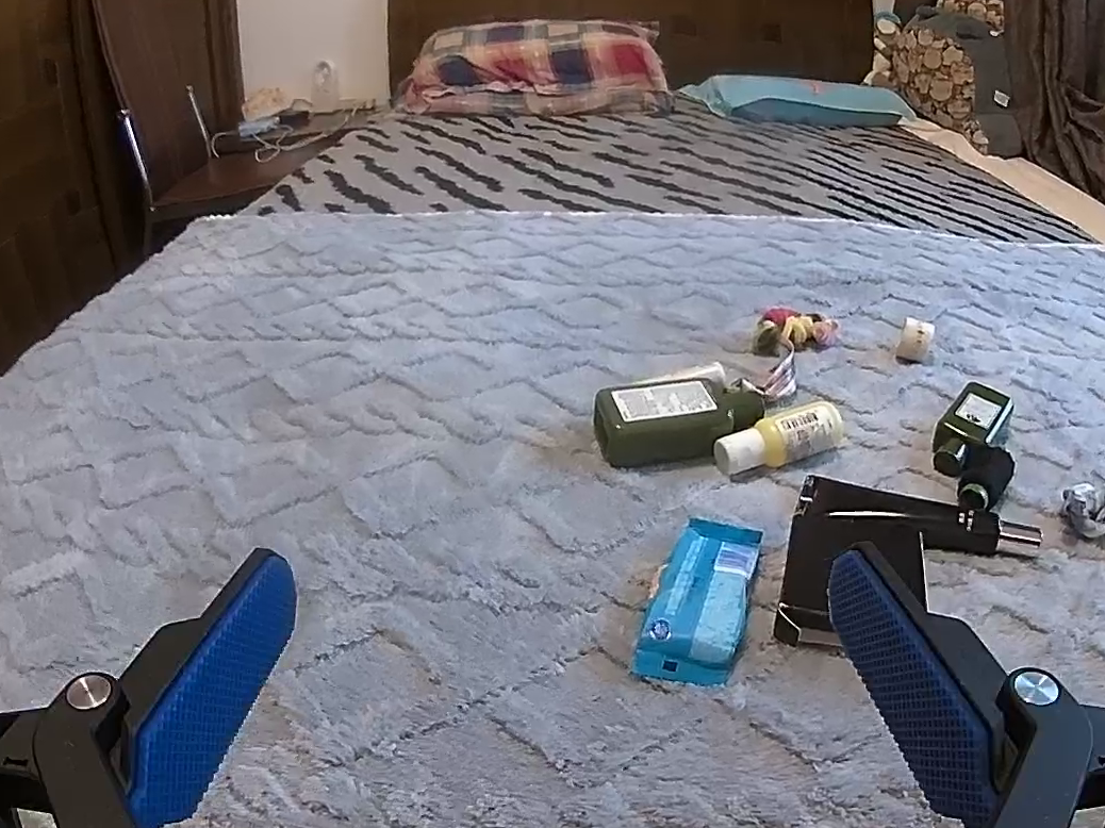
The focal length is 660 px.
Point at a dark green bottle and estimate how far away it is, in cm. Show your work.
Position in the image: (652, 424)
Edge pixels: (675, 382), (685, 460)
Size in pixels = sqrt((685 - 675)**2 + (460 - 382)**2) = 79 px
Physical size ~ 4.9 cm
Distance from the camera = focal length * physical size / size in pixels = 660 * 4.9 / 79 = 40.9 cm
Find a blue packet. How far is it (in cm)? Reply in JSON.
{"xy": [699, 611], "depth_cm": 26.6}
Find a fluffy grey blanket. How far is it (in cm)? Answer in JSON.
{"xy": [450, 808], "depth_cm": 20.4}
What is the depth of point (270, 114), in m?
1.782
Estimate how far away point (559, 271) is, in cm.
63.0
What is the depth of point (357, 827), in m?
0.194
